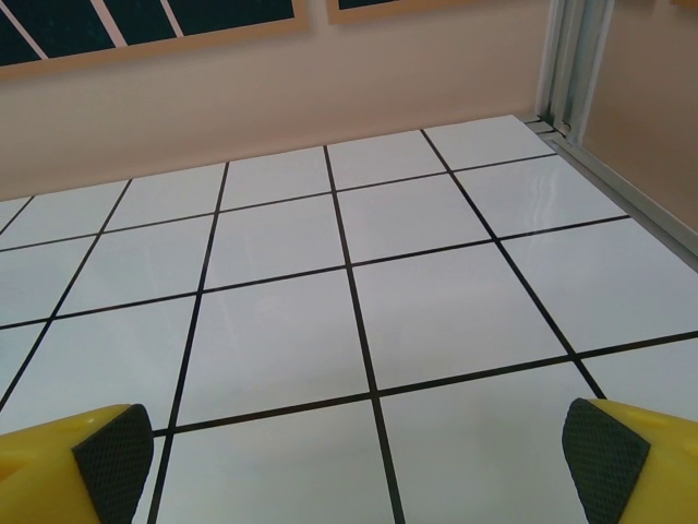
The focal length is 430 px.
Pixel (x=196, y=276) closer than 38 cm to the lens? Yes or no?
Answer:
Yes
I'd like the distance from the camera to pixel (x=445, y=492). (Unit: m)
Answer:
It's about 0.171 m away.
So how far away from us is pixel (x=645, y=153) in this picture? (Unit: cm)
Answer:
35.7 cm.
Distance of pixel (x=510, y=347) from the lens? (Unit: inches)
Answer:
Roughly 8.7 in.
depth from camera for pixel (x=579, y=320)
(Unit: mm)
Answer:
I'd estimate 229 mm.
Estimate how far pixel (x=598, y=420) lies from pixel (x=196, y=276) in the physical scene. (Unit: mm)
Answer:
It comes to 267 mm.
